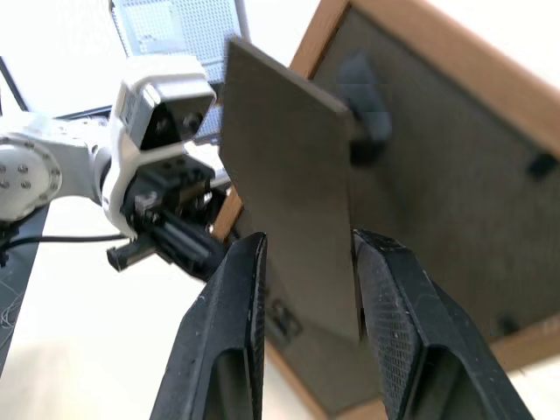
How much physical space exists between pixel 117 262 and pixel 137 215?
0.098 ft

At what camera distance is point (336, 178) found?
0.095 m

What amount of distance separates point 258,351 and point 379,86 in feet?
0.303

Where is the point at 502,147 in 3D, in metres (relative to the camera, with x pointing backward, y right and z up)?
(-0.096, 0.064, 0.018)

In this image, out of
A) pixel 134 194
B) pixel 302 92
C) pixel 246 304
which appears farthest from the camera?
pixel 134 194

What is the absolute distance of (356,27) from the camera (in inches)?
4.51

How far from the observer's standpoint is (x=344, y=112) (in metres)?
0.086

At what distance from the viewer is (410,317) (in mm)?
61

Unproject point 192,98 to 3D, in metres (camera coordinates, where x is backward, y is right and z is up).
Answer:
(-0.177, -0.043, 0.057)

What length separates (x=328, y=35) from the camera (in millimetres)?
121

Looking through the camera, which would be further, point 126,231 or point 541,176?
point 126,231

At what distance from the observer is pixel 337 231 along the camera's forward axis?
0.326ft

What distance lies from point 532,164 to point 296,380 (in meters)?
0.193

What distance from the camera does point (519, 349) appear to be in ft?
0.359

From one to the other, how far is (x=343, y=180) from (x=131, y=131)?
130 mm

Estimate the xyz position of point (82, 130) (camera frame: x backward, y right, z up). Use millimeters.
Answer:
(-242, -136, 56)

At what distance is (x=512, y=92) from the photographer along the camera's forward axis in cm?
9.1

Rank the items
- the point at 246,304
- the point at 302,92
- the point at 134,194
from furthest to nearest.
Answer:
1. the point at 134,194
2. the point at 302,92
3. the point at 246,304

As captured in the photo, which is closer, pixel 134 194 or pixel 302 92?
pixel 302 92

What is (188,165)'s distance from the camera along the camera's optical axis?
20.8 cm

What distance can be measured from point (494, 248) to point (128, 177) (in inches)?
7.06

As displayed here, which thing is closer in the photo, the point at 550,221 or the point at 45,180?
the point at 550,221

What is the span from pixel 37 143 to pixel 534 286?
273 millimetres
